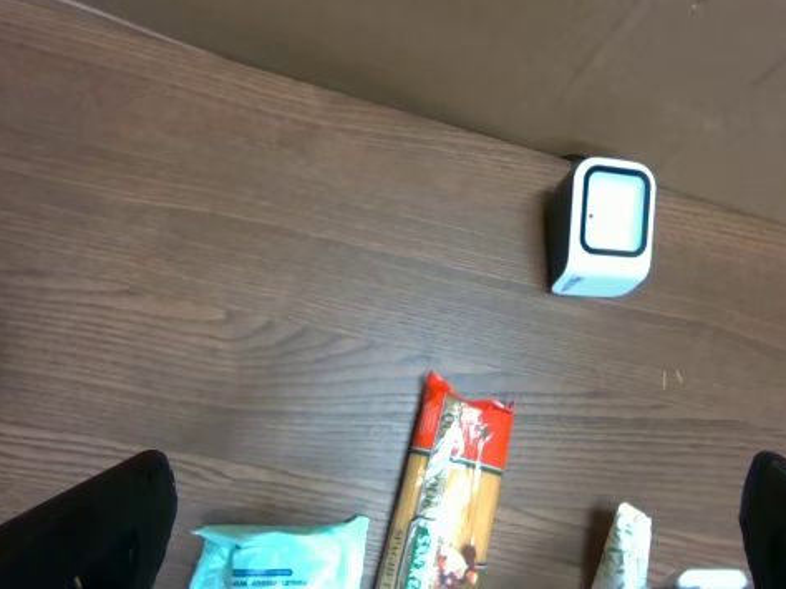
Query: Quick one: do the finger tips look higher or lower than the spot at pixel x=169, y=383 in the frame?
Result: Lower.
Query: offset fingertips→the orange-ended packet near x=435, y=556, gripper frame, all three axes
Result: Left: 1.3 cm, down: 30.5 cm and forward: 22.1 cm.
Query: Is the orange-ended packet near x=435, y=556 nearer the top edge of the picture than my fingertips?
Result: No.
